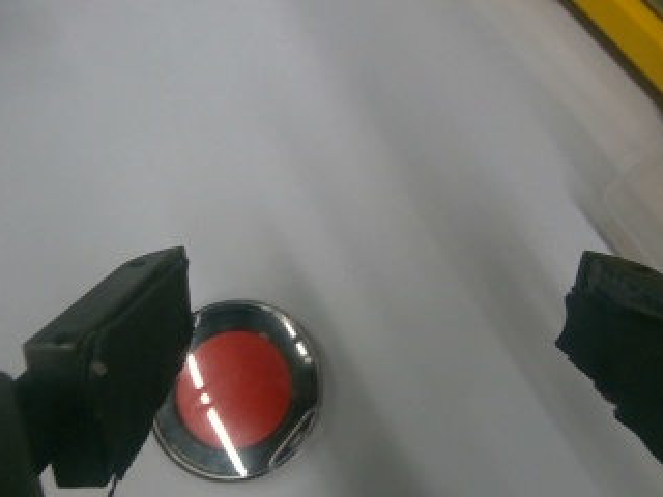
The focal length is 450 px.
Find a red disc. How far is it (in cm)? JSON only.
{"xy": [235, 379], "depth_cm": 16.0}
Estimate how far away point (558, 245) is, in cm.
19.4
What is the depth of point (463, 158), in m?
0.205
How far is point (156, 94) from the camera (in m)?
0.207
